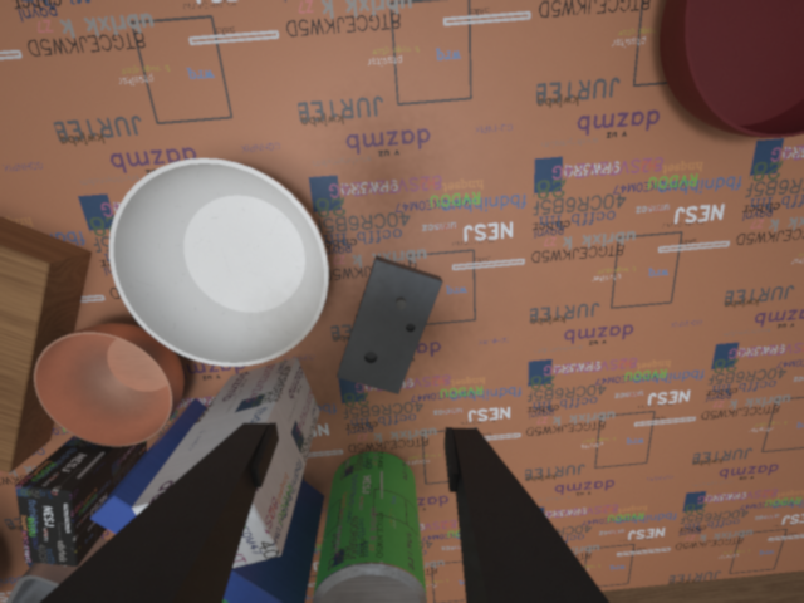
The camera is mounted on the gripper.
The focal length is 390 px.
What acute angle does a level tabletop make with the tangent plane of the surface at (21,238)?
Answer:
90 degrees
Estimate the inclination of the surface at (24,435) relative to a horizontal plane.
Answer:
90 degrees
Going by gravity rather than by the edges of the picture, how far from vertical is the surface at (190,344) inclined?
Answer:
10 degrees
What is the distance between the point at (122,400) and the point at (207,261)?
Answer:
13 cm
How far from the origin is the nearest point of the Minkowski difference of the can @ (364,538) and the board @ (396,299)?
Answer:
6 cm
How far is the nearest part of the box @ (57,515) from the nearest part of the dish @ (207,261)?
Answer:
10 cm
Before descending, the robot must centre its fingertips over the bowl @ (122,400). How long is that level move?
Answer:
19 cm
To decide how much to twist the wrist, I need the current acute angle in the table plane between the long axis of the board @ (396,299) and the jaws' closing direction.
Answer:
72 degrees
